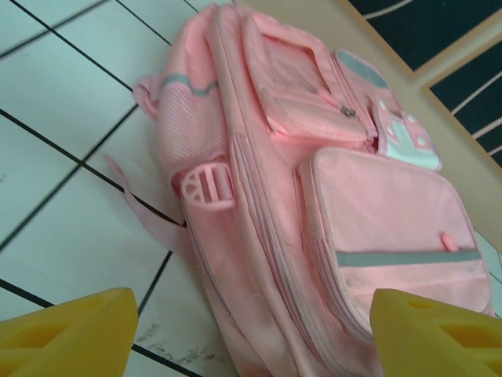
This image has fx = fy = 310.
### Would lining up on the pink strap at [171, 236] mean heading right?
no

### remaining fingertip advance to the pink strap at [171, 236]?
15.1 cm

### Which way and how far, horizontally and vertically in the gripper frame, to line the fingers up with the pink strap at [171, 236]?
left by 6.9 cm / down by 8.0 cm

